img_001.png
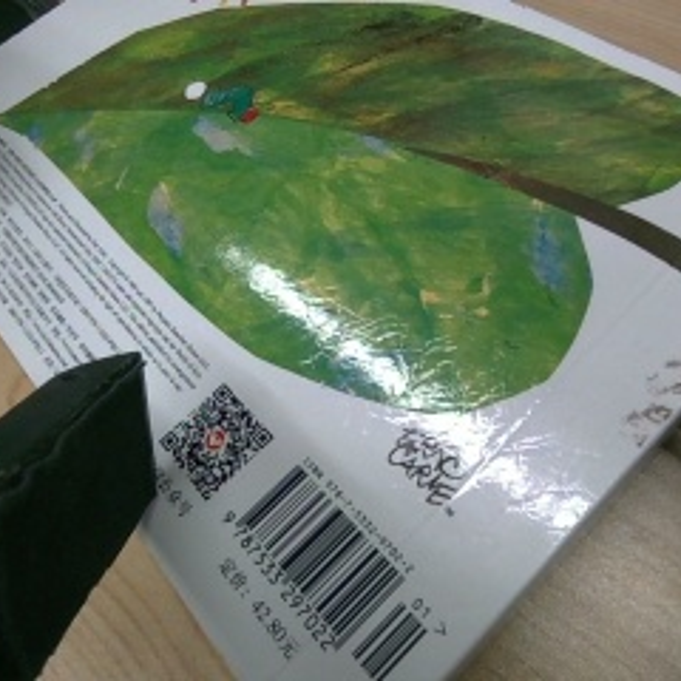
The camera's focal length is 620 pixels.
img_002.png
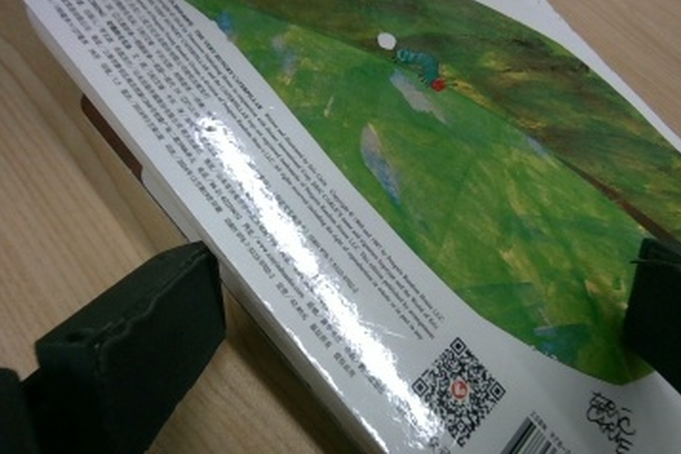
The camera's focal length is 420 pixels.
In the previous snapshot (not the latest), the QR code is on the left.
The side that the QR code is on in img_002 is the right.
